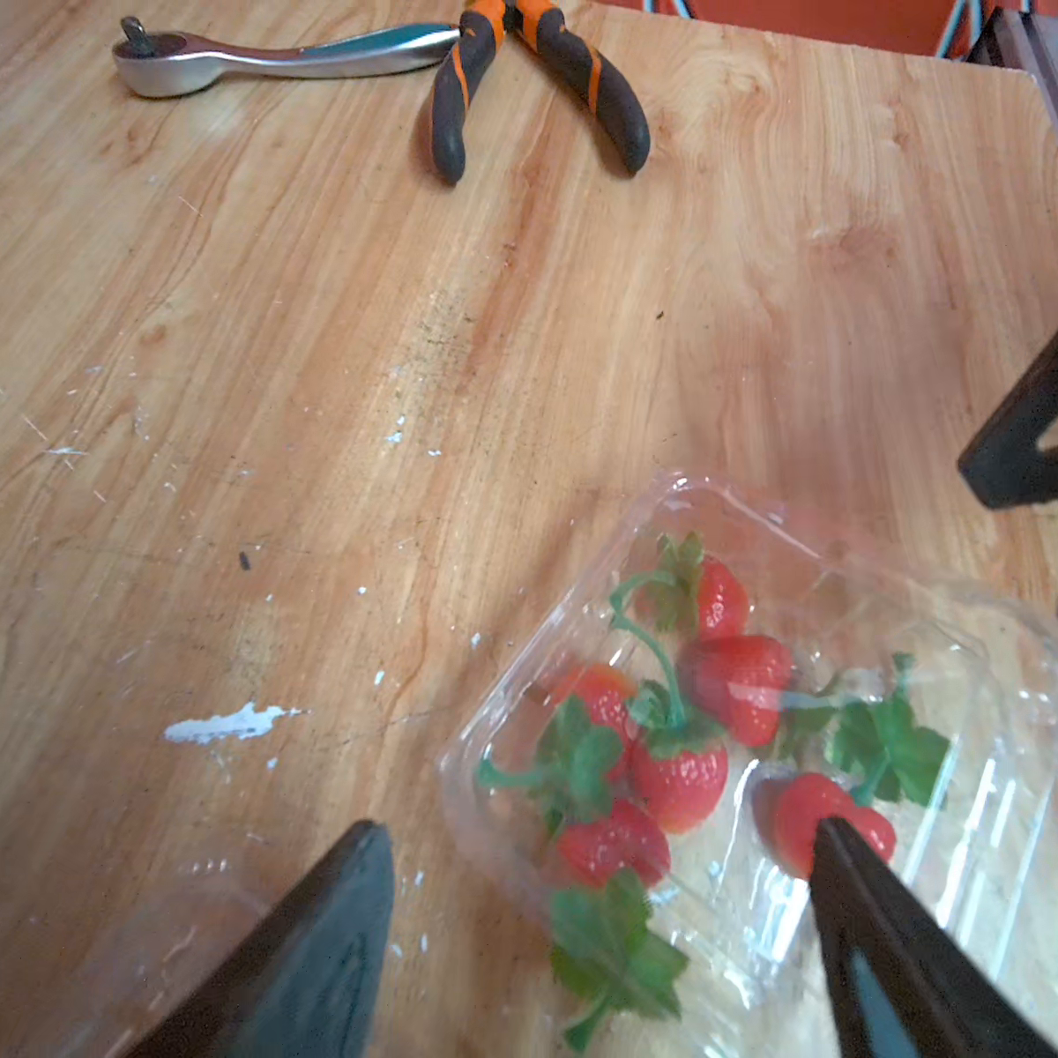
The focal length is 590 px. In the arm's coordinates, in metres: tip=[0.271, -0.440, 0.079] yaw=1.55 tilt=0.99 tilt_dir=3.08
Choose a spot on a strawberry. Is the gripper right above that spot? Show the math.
Strawberry: at (619, 843)
Where the gripper would land: (588, 858)
Error right in the image ~ 0.008 m
Error up in the image ~ 0.003 m
Image right, in the arm's axes = (cos(yaw), sin(yaw)) = (cos(1.55), sin(1.55)) = (0.021, 1.000)
Image up, in the arm's axes = (-sin(yaw), cos(yaw)) = (-1.000, 0.021)
Move = error right * image right + error up * image up = 0.008 * (0.021, 1.000) + 0.003 * (-1.000, 0.021) = (-0.003, 0.008) m
Goal = tip + move = (0.271, -0.440) + (-0.003, 0.008) = (0.268, -0.432) m
Length of the move = sqrt((-0.003)**2 + 0.008**2) = 0.009 m
Lined up (within 0.02 m)? 0.009 < 0.02, so yes
